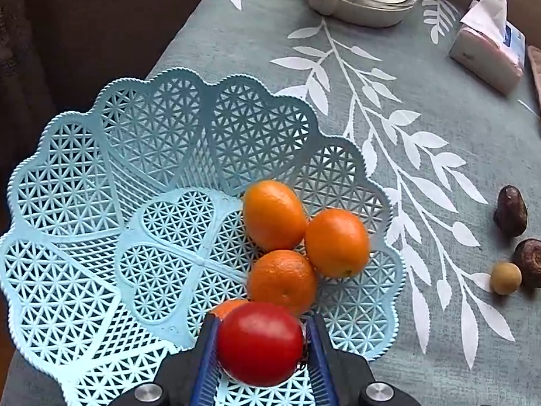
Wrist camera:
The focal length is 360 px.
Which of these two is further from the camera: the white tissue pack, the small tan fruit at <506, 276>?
white tissue pack
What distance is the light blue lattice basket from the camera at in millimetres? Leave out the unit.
212
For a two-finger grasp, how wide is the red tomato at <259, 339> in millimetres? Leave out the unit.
27
